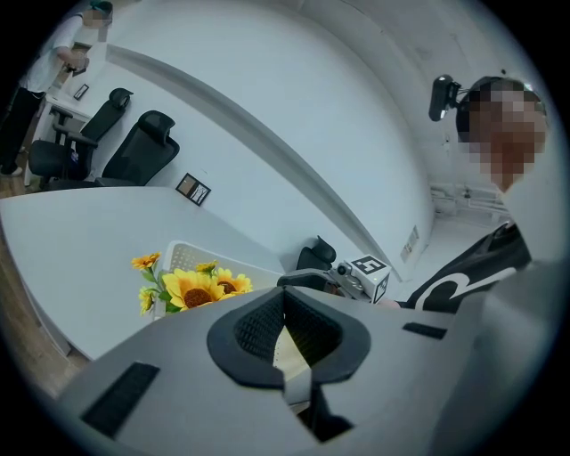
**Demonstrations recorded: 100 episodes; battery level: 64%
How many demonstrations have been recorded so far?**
So far, 100 episodes have been recorded.

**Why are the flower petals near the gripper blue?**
They aren't blue; they're yellow.

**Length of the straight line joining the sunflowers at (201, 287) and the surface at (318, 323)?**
about 158 mm

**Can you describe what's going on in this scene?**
A fisheye view shows a bright, white-walled room with pale tables, black office chairs and a bunch of yellow flowers near the gripper. A person in dark clothing with a device on their head is on the right, beside a device carrying a black-and-white marker. Another person in a light top stands in the far upper left.

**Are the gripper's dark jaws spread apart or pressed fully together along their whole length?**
Spread apart, with a gap between

